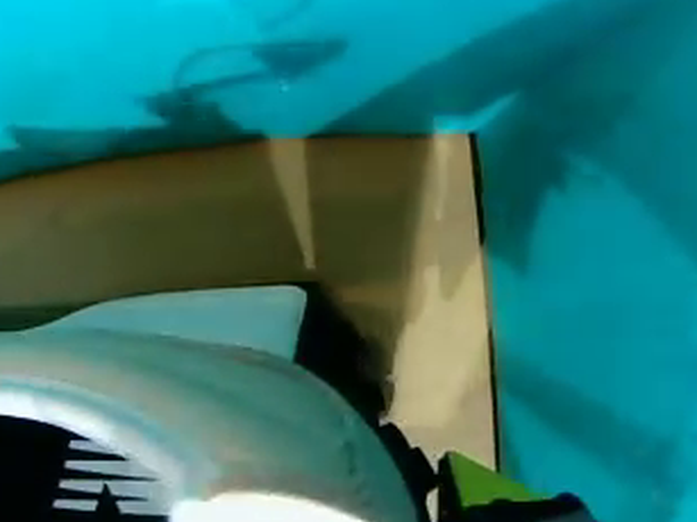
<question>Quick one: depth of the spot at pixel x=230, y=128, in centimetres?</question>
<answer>13.7 centimeters.</answer>
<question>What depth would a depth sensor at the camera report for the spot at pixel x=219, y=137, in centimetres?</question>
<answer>14.4 centimeters.</answer>
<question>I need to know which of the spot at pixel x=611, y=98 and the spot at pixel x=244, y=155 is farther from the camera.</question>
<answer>The spot at pixel x=244, y=155.</answer>
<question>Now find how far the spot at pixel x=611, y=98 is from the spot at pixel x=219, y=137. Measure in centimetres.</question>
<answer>11.2 centimeters.</answer>
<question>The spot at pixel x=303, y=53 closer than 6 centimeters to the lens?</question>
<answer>No.</answer>
